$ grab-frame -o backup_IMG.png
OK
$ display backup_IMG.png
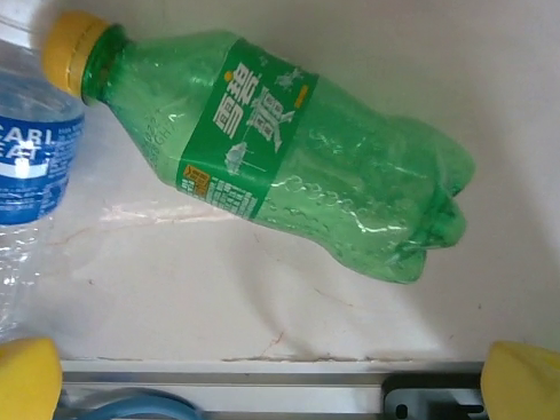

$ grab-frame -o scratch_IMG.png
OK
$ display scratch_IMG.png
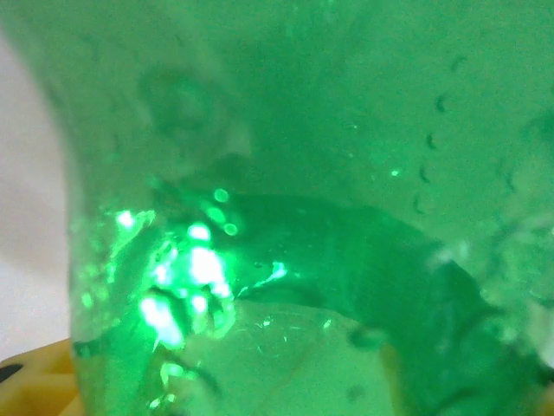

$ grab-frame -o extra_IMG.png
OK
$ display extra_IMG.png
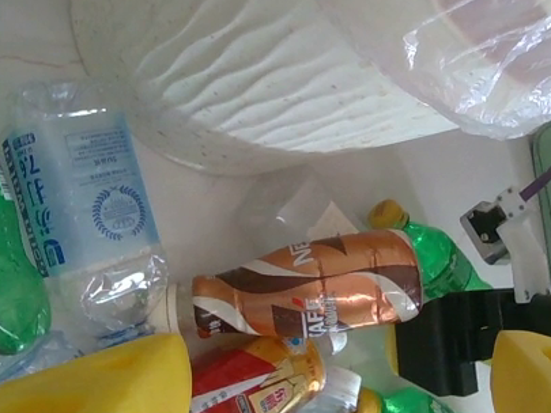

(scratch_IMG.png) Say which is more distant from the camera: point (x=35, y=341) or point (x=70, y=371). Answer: point (x=35, y=341)
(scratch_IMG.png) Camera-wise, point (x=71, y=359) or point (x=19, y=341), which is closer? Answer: point (x=71, y=359)
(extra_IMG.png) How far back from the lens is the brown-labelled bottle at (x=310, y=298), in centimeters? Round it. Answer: 31 cm
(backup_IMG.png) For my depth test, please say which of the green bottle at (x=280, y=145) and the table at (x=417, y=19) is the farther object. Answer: the table
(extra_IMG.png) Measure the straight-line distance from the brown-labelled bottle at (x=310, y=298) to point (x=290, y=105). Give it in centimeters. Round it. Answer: 12 cm
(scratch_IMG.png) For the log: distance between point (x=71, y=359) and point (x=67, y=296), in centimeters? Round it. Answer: 5 cm
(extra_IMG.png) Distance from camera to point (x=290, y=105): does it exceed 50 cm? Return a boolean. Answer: false
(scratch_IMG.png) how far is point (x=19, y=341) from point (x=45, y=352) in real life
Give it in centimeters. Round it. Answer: 7 cm
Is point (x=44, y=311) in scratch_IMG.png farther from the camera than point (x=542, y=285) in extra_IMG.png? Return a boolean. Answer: false
